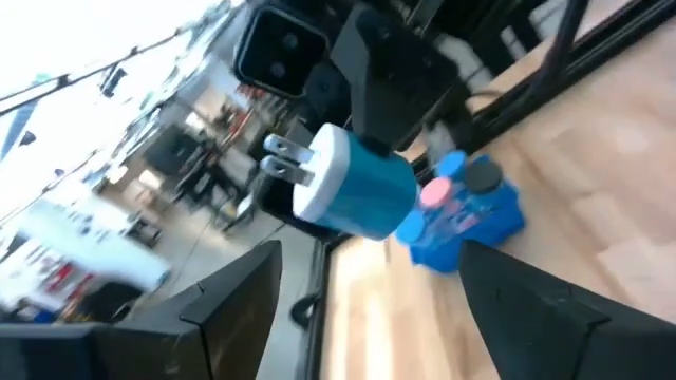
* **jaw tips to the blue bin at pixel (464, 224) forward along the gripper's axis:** 27.9 centimetres
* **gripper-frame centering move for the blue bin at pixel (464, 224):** right by 13.8 centimetres, down by 12.1 centimetres
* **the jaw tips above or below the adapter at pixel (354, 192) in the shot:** below
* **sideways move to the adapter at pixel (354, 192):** left by 0.6 centimetres
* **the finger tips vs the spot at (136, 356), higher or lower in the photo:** higher
